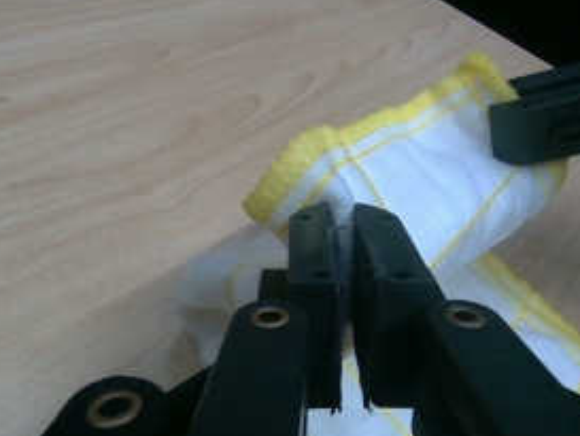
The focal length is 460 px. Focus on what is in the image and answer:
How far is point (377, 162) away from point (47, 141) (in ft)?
0.549

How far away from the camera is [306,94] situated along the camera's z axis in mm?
292

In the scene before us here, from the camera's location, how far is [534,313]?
8.29 inches

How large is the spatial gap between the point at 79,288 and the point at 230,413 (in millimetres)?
142

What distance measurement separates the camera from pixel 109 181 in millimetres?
213

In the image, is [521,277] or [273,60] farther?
[273,60]

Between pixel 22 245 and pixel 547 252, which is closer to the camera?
pixel 22 245

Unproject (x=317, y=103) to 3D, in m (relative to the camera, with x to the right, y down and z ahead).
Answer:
(0.017, -0.071, 0.289)

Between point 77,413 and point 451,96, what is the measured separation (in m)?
0.152

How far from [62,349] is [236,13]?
0.889 feet

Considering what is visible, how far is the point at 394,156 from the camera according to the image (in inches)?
5.35

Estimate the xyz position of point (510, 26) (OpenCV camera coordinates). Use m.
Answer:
(0.227, -0.196, 0.472)

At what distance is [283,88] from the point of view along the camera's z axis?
0.291 m

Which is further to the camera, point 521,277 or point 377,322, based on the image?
point 521,277

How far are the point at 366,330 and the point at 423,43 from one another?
0.350 m

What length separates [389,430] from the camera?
160 millimetres

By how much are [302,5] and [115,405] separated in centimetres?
37.2

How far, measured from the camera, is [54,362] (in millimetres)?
155

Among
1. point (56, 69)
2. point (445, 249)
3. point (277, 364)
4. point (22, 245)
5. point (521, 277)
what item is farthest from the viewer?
point (56, 69)

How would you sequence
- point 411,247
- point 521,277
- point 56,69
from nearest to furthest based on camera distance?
point 411,247 → point 521,277 → point 56,69

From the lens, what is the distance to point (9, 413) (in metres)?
0.142

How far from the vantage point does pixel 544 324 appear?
0.679 feet

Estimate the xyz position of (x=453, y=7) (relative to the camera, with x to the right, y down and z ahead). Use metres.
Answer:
(0.156, -0.200, 0.440)
